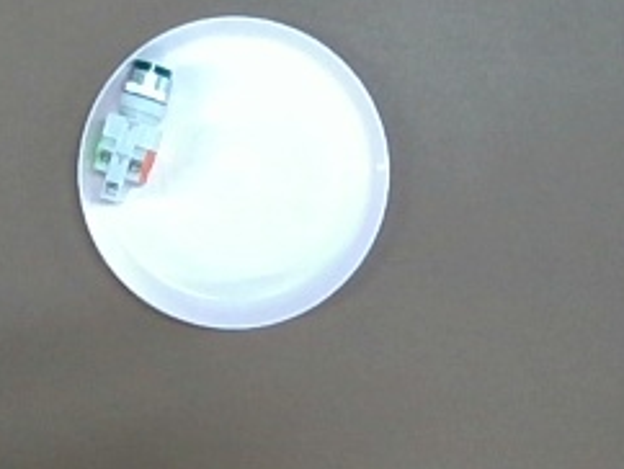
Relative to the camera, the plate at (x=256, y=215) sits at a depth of 60.9 cm.
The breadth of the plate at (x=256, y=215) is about 18.4 cm.
